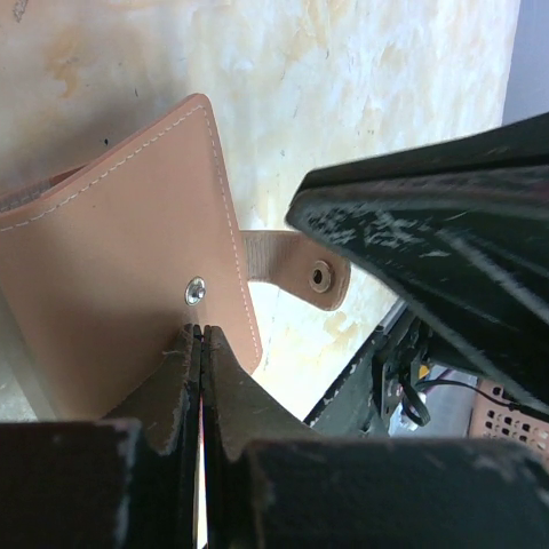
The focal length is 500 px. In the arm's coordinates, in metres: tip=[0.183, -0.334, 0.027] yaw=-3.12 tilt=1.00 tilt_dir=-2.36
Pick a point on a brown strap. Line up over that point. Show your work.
Brown strap: at (292, 263)
Going straight down, the gripper lands at: (154, 323)
Gap right in the image ≈ 0.023 m
Gap up in the image ≈ 0.021 m
Image right, in the arm's axes = (cos(yaw), sin(yaw)) = (cos(-3.12), sin(-3.12)) = (-1.000, -0.022)
Image up, in the arm's axes = (-sin(yaw), cos(yaw)) = (0.022, -1.000)
Move = gap right · image right + gap up · image up = 0.023 · (-1.000, -0.022) + 0.021 · (0.022, -1.000) = (-0.023, -0.022) m
Target = tip + move = (0.183, -0.334) + (-0.023, -0.022) = (0.160, -0.356) m
Length of the move = √((-0.023)² + (-0.022)²) = 0.032 m
Lined up to begin with (within 0.02 m)? 0.032 ≥ 0.02, so no
